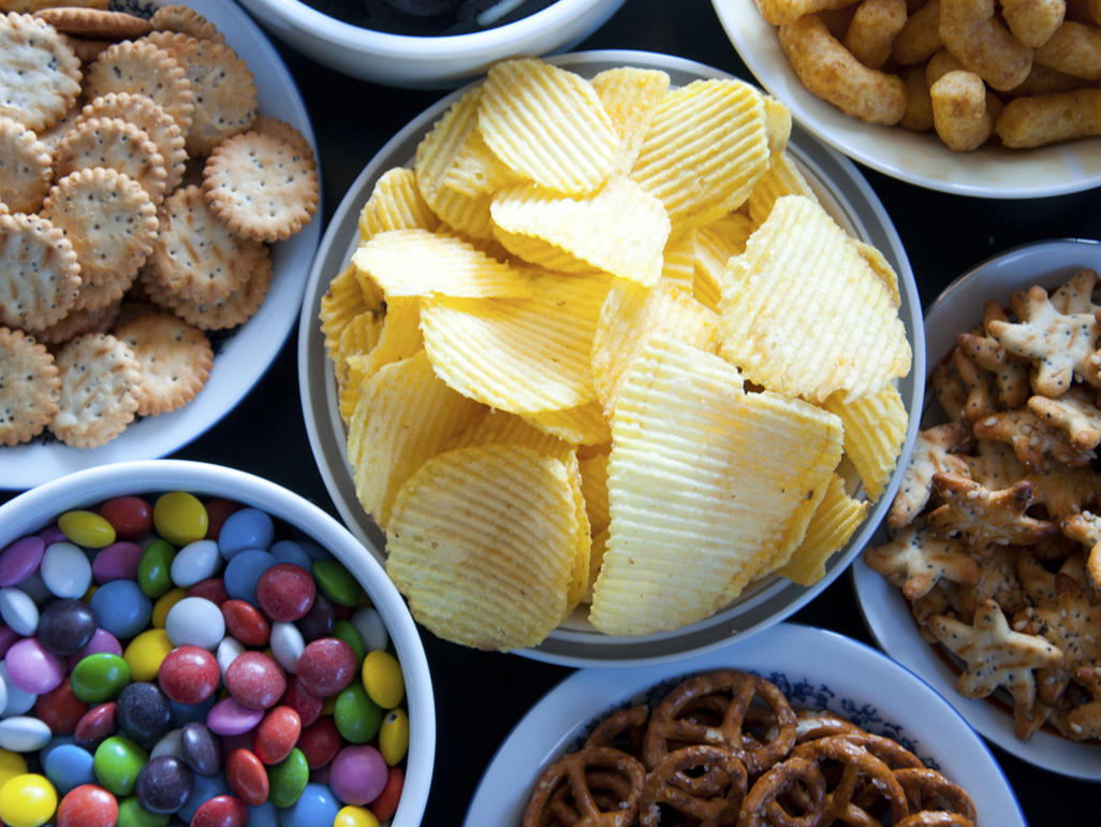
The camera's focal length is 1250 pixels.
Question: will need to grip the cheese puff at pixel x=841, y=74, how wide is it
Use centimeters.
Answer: about 1.6 cm

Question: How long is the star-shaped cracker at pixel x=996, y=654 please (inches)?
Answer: about 1.6 in

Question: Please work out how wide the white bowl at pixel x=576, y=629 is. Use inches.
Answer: about 8.0 in

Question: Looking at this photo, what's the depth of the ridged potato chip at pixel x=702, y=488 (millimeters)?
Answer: about 371 mm

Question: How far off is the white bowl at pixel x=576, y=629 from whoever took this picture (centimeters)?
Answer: about 40.4 cm

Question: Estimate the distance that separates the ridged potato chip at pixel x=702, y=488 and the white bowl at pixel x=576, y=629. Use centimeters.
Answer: about 6.9 cm

